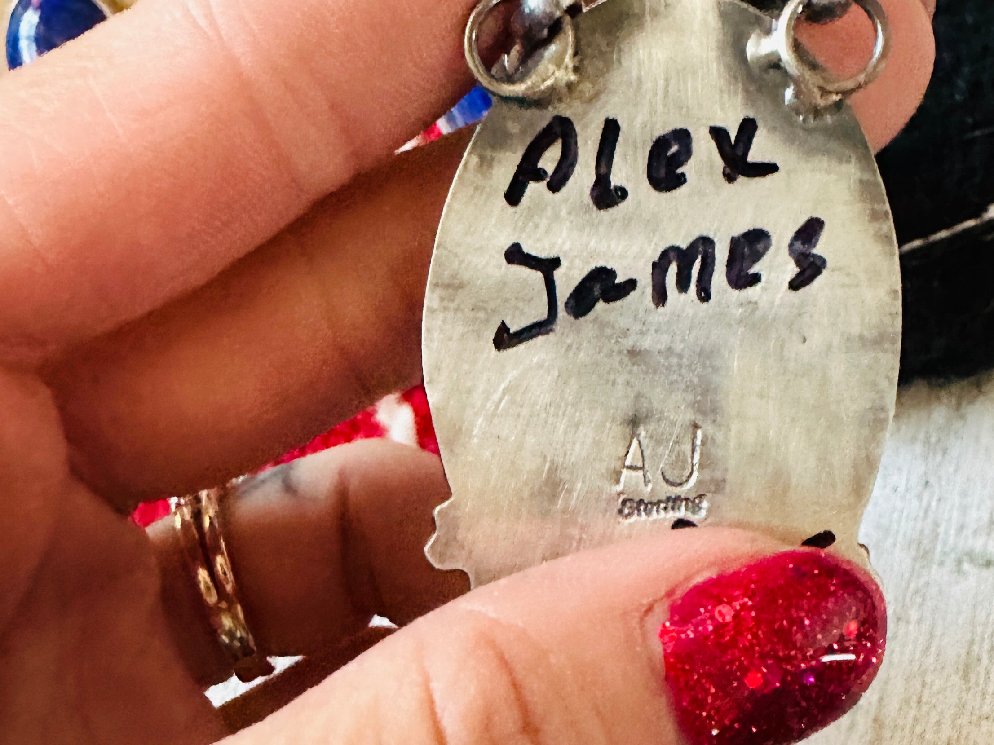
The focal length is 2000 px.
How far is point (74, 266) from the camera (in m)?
0.135
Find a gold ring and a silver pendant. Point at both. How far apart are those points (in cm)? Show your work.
Gold ring: at (217, 582), depth ≈ 16.1 cm
Silver pendant: at (663, 297), depth ≈ 13.1 cm
Offset in the image plane ≈ 4.1 cm
Depth offset = 16.1 − 13.1 = 3.0 cm
Straight-line distance = √(offset in the image plane² + depth offset²) = √(4.1² + 3.0²) = 5.1 cm
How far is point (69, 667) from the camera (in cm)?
14.7
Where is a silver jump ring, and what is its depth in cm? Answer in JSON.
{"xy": [818, 69], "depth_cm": 12.9}
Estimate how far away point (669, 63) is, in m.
0.130
